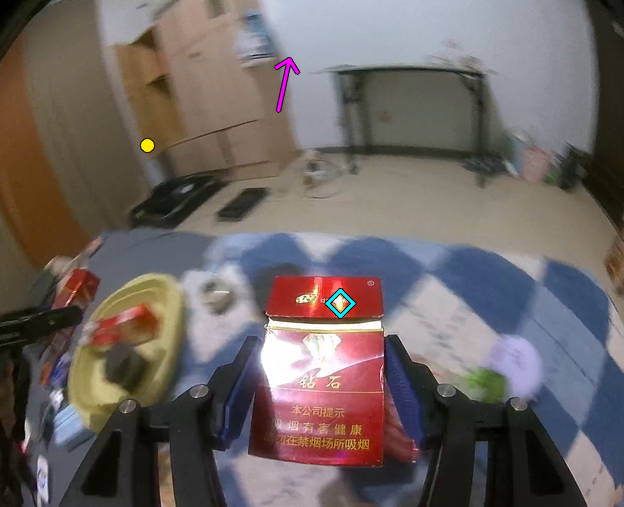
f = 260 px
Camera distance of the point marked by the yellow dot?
~1.7 meters

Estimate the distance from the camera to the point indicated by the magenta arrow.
~1.6 meters

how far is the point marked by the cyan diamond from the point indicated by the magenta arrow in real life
~2.1 meters

